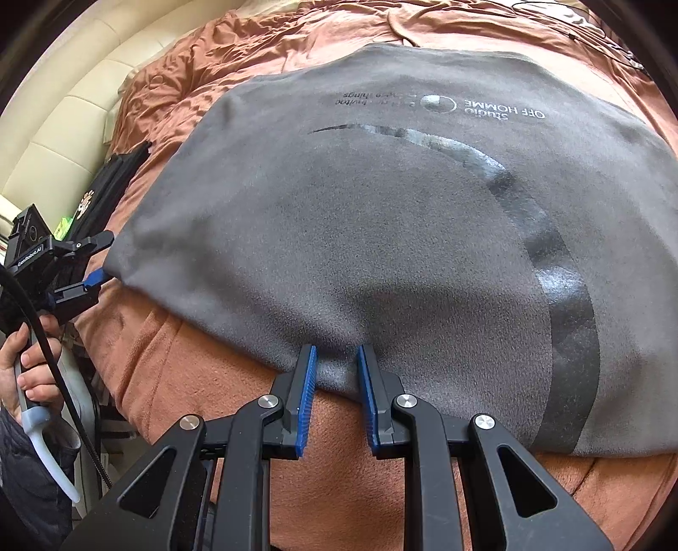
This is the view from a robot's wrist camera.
What's the depth of the grey T-shirt seen at (381, 221) in this frame in centimetres?

Approximately 13.0 centimeters.

Is it the point at (556, 349) or the point at (455, 218) that's farther from the camera?

I think the point at (455, 218).

Camera distance of the point at (519, 258) in centimetres?

It's roughly 10.5 centimeters from the lens.

Measure how far the grey T-shirt seen at (381, 221) and the brown blanket seen at (203, 381) are from each other. Give it in centimetres.

Looks like 13.2 centimeters.

